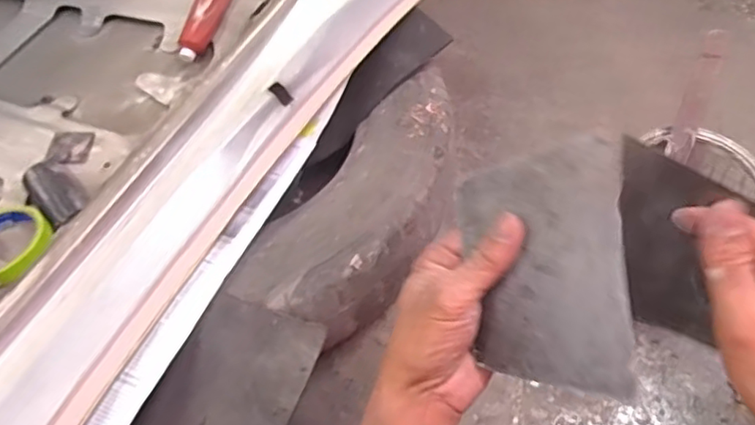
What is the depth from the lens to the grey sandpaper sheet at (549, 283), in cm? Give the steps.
Edges: (576, 135), (592, 394)
Real size across the view ≈ 14.8 cm
Apparent size = sqrt((592 - 576)^2 + (394 - 135)^2) = 259 px
Focal length ≈ 580 px
Distance from the camera = focal length * real size / apparent size = 580 * 14.8 / 259 = 33.1 cm
